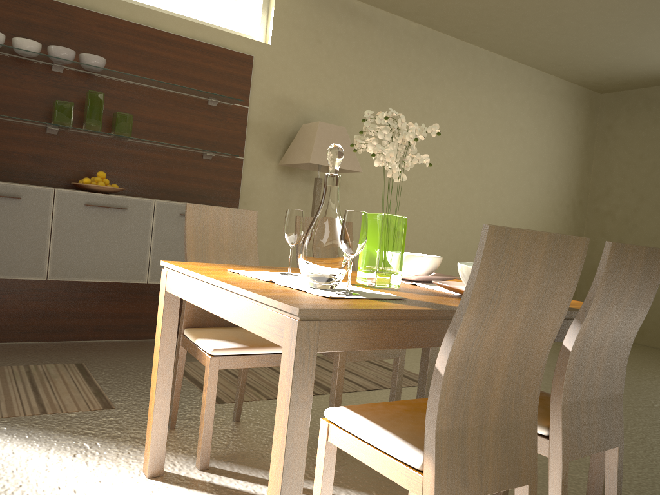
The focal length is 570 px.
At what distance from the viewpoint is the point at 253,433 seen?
103 inches

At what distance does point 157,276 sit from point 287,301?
9.05ft

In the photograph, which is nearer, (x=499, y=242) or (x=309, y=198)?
(x=499, y=242)

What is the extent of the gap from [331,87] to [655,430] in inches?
138

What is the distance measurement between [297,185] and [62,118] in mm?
1923

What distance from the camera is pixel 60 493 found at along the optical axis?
1.91m

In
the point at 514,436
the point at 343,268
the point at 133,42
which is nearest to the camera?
the point at 514,436

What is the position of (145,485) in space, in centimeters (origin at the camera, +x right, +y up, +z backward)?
(-65, -84, -202)

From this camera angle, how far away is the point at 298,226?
6.50 feet

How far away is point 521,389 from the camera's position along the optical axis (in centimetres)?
141

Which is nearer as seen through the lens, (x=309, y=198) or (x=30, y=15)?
(x=30, y=15)

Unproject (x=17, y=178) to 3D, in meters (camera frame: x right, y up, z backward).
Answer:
(-2.02, 0.45, -3.69)

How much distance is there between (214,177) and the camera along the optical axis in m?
4.42

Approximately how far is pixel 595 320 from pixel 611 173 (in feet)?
20.2

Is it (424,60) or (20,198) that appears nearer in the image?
(20,198)

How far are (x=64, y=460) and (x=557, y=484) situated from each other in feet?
5.67

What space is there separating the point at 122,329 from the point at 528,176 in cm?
469

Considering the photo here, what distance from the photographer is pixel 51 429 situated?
2423 mm

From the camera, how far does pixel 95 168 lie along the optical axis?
12.9ft

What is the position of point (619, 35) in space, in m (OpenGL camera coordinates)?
(2.65, 1.94, -5.24)

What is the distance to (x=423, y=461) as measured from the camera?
1290mm

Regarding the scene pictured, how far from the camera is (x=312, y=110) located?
16.1 feet

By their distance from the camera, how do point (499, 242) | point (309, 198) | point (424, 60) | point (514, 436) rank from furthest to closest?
point (424, 60) → point (309, 198) → point (514, 436) → point (499, 242)
